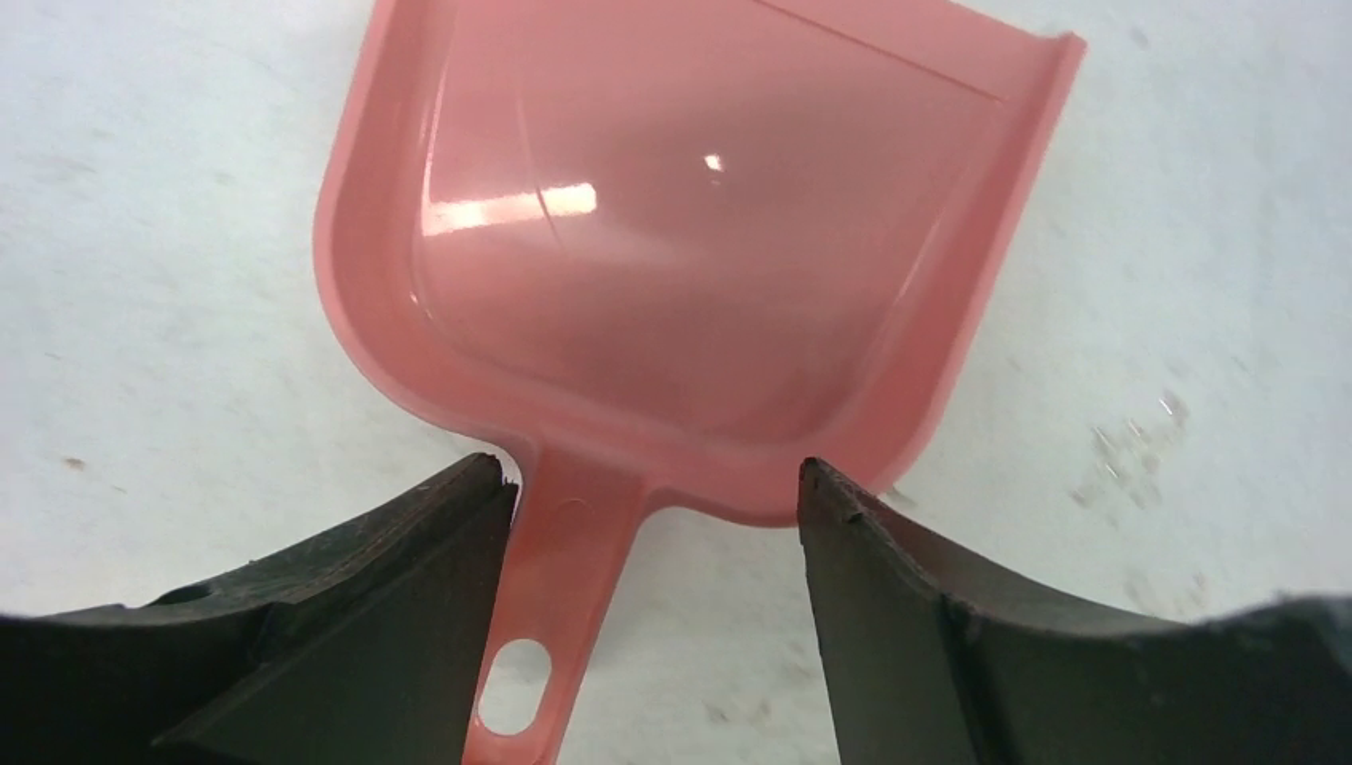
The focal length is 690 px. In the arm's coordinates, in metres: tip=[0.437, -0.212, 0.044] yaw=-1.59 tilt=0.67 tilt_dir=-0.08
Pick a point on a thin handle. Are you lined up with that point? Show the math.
Thin handle: pixel (579, 513)
Spot straight below the gripper: (648, 439)
Error right in the picture ≈ -0.016 m
Error up in the picture ≈ -0.015 m
Picture right, in the arm's axes = (cos(yaw), sin(yaw)) = (cos(-1.59), sin(-1.59)) = (-0.019, -1.000)
Picture up, in the arm's axes = (-sin(yaw), cos(yaw)) = (1.000, -0.019)
Move = error right * picture right + error up * picture up = -0.016 * (-0.019, -1.000) + (-0.015) * (1.000, -0.019) = (-0.015, 0.016) m
Goal = tip + move = (0.437, -0.212) + (-0.015, 0.016) = (0.422, -0.196) m
Length of the move = sqrt((-0.015)^2 + 0.016^2) = 0.022 m
Lined up (within 0.02 m)? 0.022 >= 0.02, so no
